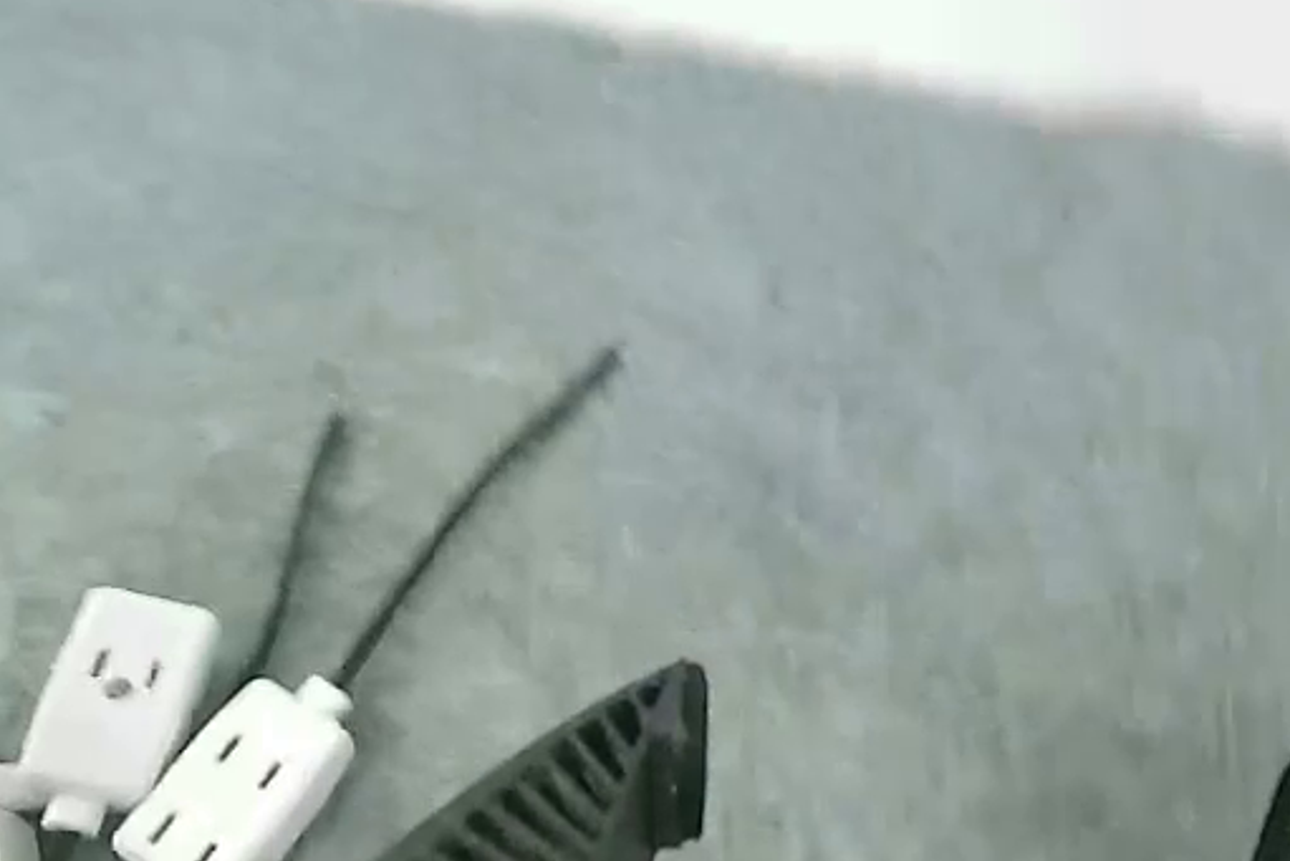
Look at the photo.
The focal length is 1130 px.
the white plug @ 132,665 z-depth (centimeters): 28.0
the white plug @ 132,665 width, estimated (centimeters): 3.7
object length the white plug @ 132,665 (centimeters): 5.7
